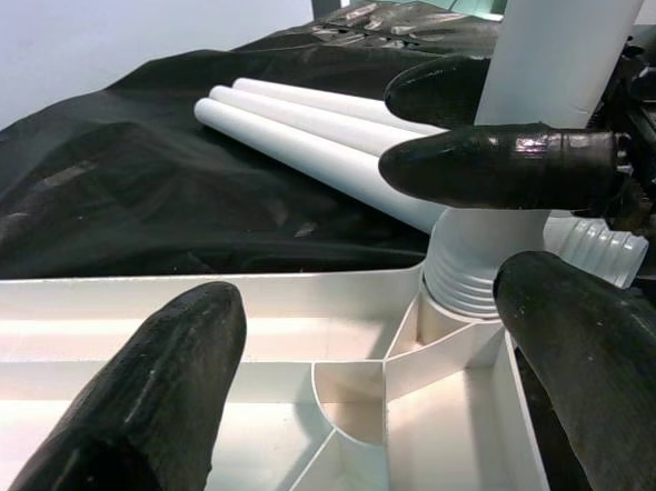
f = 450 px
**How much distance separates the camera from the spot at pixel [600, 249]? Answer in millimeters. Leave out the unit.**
191

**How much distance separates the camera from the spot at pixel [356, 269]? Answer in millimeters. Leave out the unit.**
256

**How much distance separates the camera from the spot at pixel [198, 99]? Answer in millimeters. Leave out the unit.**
445

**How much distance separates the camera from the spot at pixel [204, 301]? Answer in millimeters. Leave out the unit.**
86

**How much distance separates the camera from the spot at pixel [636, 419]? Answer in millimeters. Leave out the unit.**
62

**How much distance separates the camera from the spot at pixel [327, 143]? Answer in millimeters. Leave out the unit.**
313

